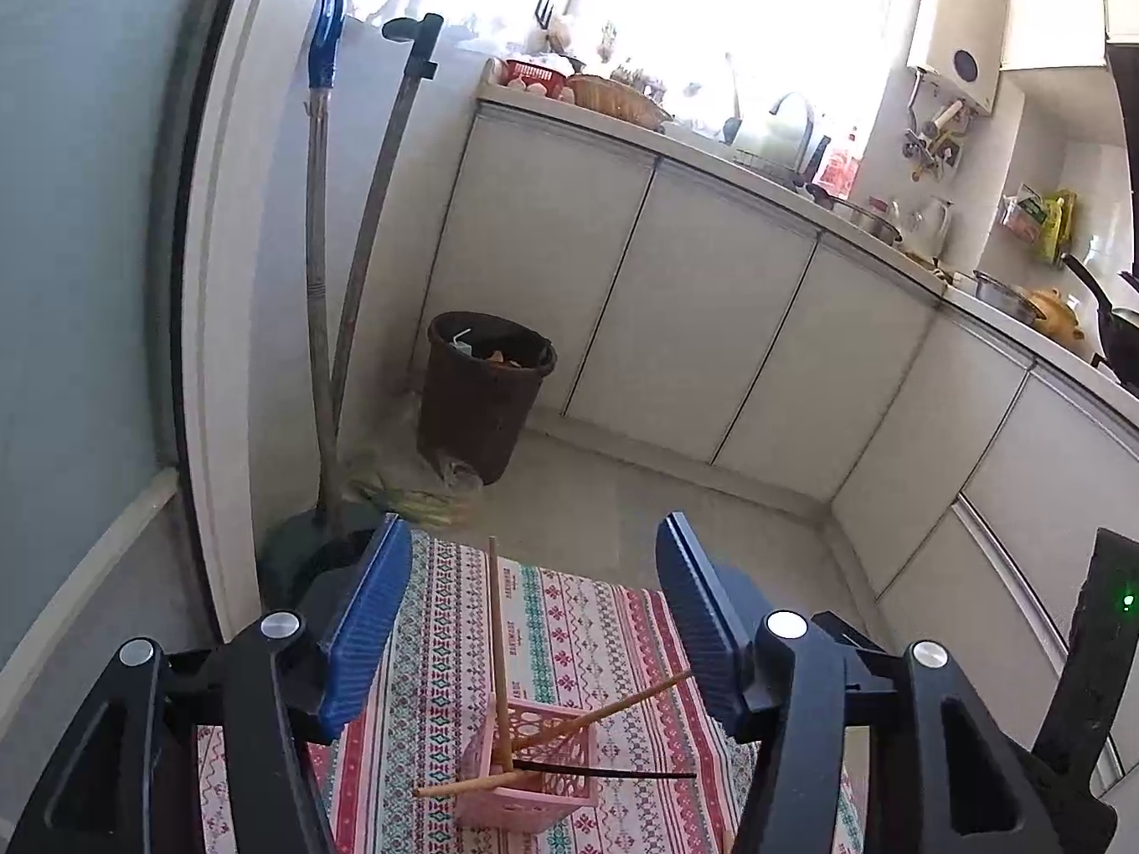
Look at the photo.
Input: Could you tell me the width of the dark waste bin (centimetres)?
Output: 21.4 cm.
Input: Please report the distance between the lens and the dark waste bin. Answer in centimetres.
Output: 96.2 cm.
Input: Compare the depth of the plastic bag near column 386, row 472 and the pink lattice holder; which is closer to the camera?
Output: The pink lattice holder.
